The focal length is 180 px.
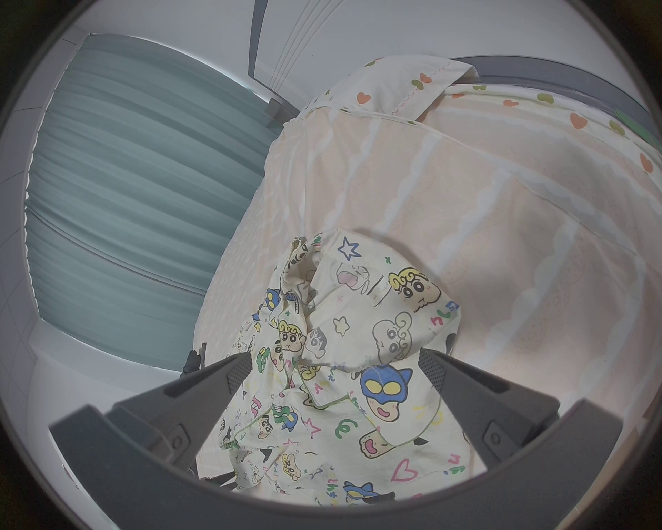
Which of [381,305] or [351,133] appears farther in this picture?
[351,133]

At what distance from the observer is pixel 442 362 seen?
68 millimetres

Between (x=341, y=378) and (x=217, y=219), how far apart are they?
5.144 feet

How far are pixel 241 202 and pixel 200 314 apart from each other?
1.02m

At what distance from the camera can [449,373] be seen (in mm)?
61

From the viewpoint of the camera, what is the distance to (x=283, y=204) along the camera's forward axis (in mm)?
356

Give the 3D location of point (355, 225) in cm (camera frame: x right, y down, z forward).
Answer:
(3.2, -4.9, 21.8)

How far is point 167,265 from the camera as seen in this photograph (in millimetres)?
1249

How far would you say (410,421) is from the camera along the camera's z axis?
9.8 centimetres

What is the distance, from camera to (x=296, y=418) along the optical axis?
187 mm

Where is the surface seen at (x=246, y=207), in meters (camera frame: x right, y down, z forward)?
(-0.705, -0.486, 1.387)

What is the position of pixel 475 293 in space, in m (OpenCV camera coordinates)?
(0.111, 0.021, 0.111)

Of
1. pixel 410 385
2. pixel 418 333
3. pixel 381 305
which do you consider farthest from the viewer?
pixel 381 305

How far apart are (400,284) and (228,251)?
122.6 centimetres

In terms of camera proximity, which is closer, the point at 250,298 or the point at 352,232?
the point at 352,232

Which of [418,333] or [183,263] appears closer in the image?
[418,333]

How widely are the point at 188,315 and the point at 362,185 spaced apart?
2.13 meters

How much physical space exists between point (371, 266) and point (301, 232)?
165 millimetres

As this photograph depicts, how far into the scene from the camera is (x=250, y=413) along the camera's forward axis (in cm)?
26.3

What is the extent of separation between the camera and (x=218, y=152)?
1078 mm

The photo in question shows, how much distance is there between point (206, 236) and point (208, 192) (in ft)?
1.23

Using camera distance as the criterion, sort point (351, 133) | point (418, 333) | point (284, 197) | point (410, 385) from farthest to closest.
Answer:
point (284, 197) → point (351, 133) → point (418, 333) → point (410, 385)

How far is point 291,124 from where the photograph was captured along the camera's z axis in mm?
428
